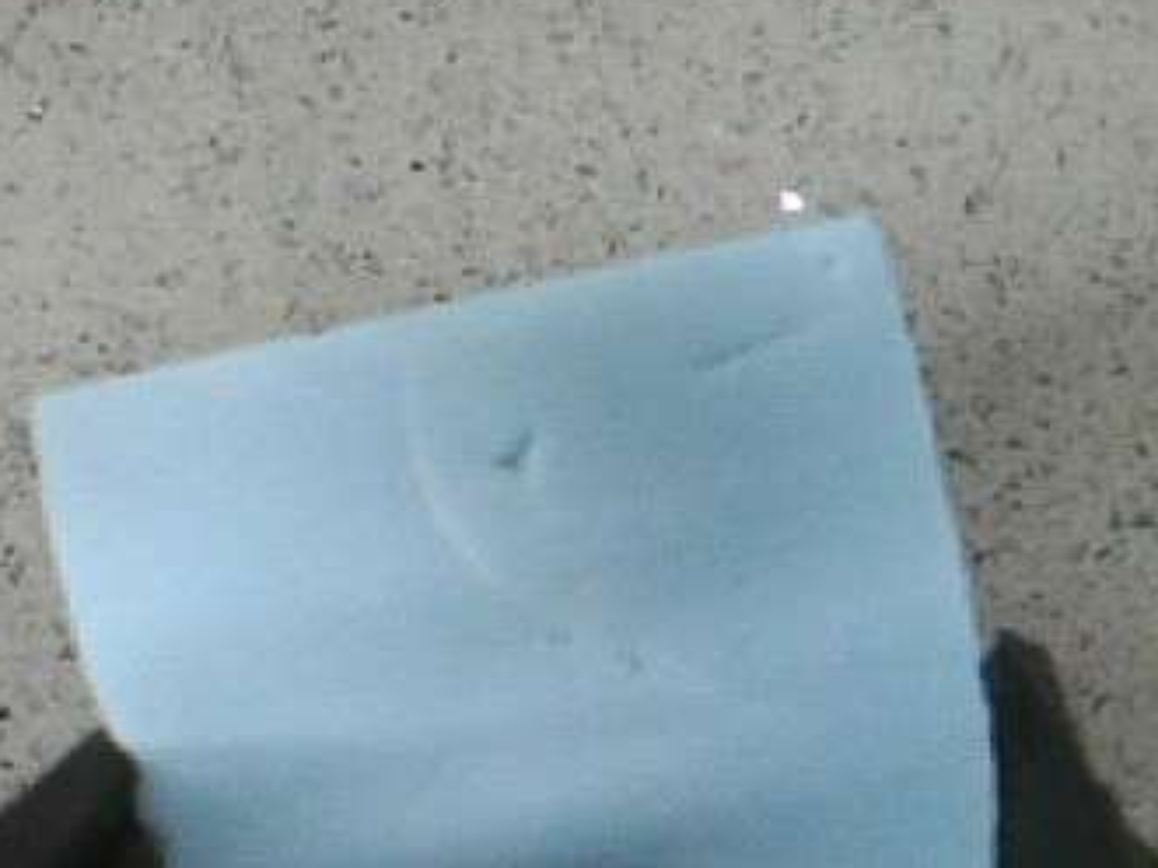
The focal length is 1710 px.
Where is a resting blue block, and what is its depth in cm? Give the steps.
Position in the image: (526, 635)
Endpoints: (155, 827), (973, 656)
Size in pixels = √((973 − 155)² + (827 − 656)²) = 836 px
Real size ≈ 5.2 cm
Distance from the camera = focal length × real size / size in pixels = 1710 × 5.2 / 836 = 10.6 cm
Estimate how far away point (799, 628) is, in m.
0.109
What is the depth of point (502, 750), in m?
0.107
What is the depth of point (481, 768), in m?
0.107
